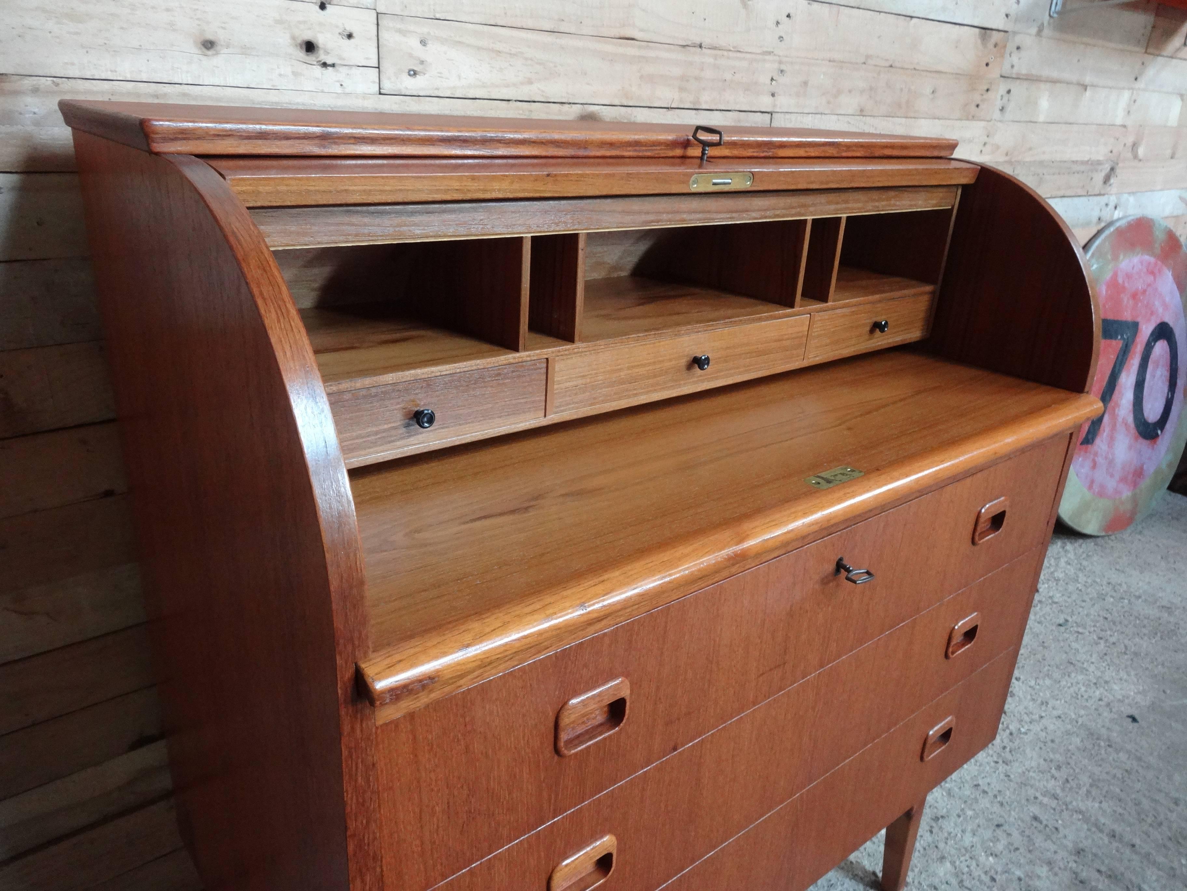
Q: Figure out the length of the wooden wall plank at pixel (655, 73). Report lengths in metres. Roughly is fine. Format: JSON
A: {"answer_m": 0.8}
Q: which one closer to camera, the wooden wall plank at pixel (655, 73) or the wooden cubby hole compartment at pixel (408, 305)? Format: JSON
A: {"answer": "wooden cubby hole compartment"}
